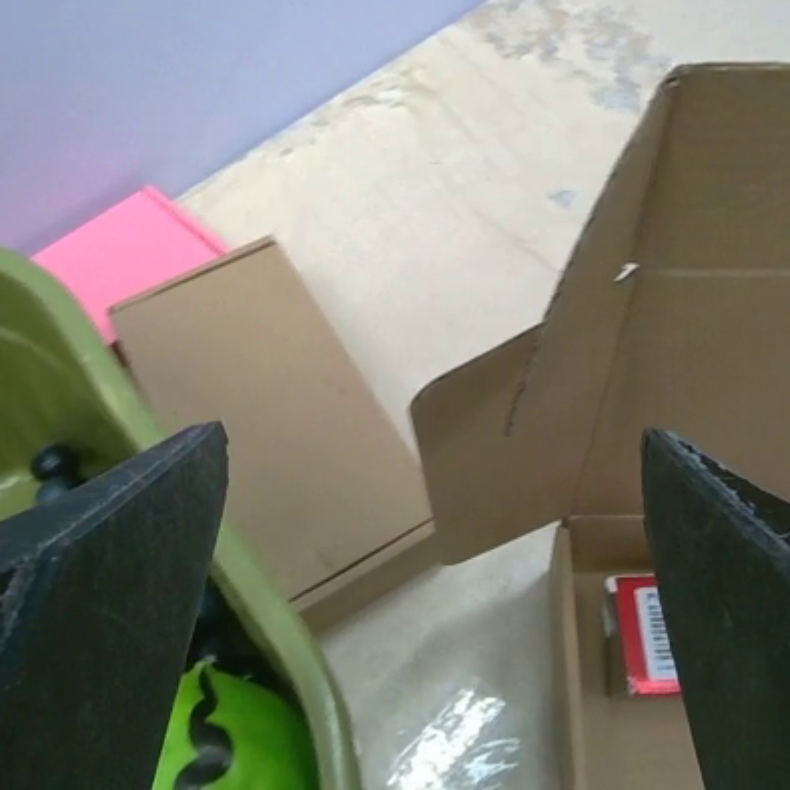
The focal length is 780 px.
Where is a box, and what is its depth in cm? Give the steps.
Position in the image: (231, 343)
Opposite edges: (183, 276), (385, 590)
Size in pixels = sqrt((385 - 183)^2 + (590 - 276)^2) = 373 px
True size: about 18.4 cm
Distance = focal length * true size / size in pixels = 780 * 18.4 / 373 = 38.5 cm
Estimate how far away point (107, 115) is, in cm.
42.3
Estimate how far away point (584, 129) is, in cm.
55.0
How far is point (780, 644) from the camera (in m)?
0.083
